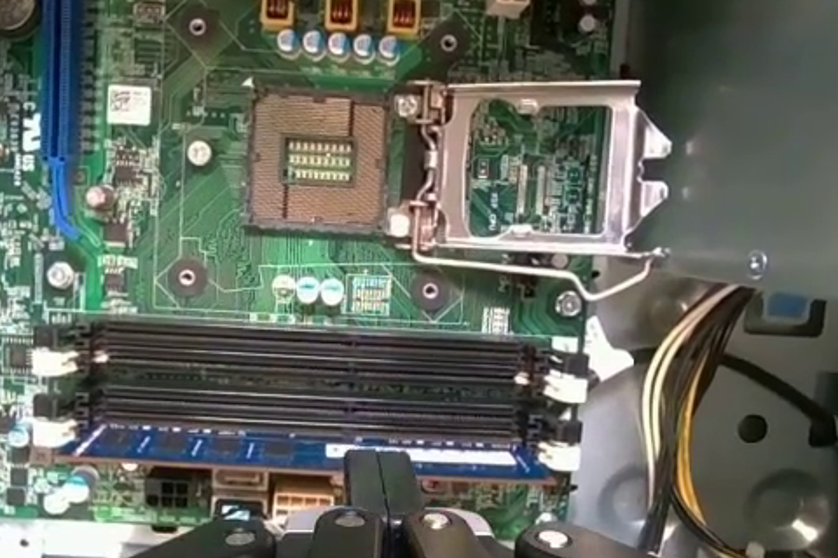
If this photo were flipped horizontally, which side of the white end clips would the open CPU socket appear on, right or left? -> right
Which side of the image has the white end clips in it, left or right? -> right
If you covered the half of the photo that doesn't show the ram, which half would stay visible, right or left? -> left
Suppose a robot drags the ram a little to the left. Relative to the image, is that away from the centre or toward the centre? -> away from the centre
